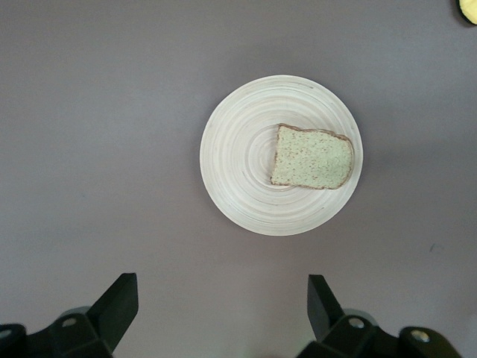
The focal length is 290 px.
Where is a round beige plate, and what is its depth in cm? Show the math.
Location: (239, 138)
Edge pixels: (200, 155), (362, 155)
Apparent span = 362 - 200 = 162 px
Actual span ≈ 30.1 cm
Distance = focal length · actual span / apparent span = 290 · 30.1 / 162 = 53.9 cm
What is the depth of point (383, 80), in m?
0.538
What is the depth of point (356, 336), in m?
0.097
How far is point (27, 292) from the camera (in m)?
0.696
